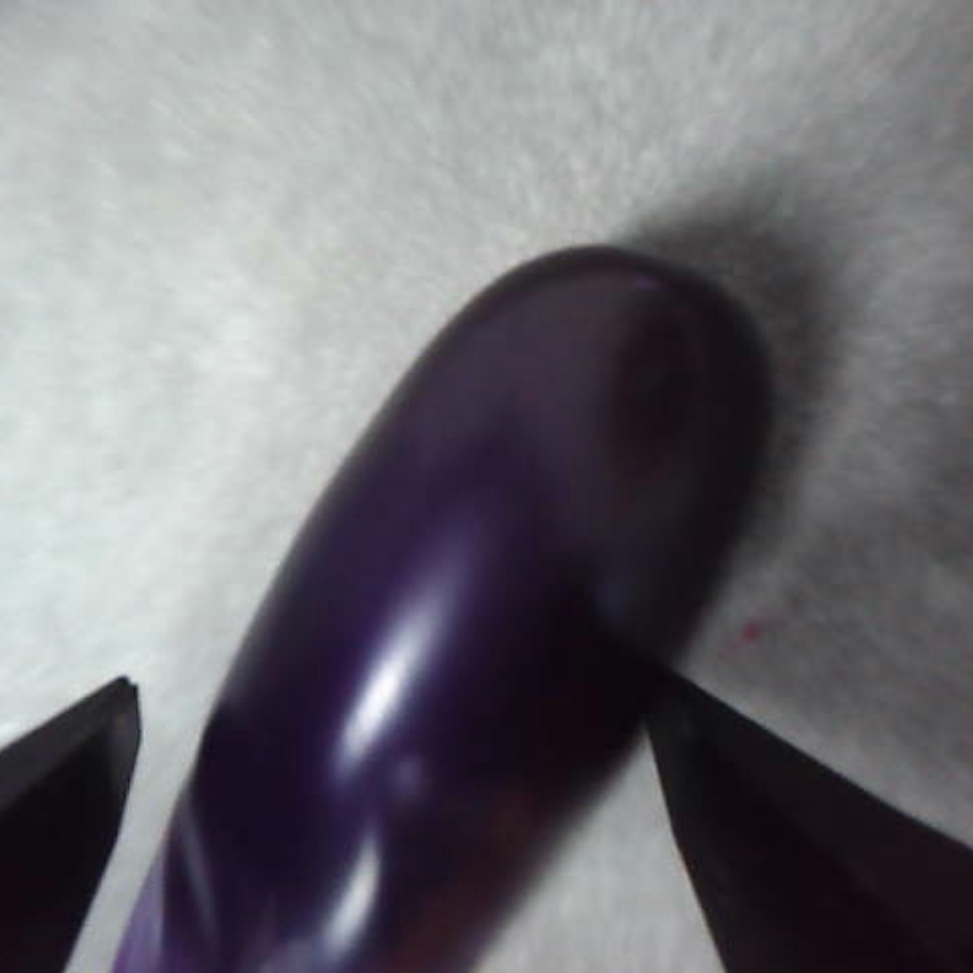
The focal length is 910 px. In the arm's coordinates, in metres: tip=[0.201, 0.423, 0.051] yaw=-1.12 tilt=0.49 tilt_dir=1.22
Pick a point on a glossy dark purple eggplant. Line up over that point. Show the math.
Glossy dark purple eggplant: at (477, 649)
Where the gripper would land: (400, 703)
Error right in the image ≈ 0.016 m
Error up in the image ≈ 0.013 m
Image right, in the arm's axes = (cos(yaw), sin(yaw)) = (cos(-1.12), sin(-1.12)) = (0.436, -0.900)
Image up, in the arm's axes = (-sin(yaw), cos(yaw)) = (0.900, 0.436)
Move = error right × image right + error up × image up = 0.016 × (0.436, -0.900) + 0.013 × (0.900, 0.436) = (0.019, -0.009) m
New position = tip + move = (0.201, 0.423) + (0.019, -0.009) = (0.220, 0.414) m
Distance to move = √(0.019² + (-0.009)²) = 0.021 m
Lined up before moving (within 0.02 m)? 0.021 ≥ 0.02, so no
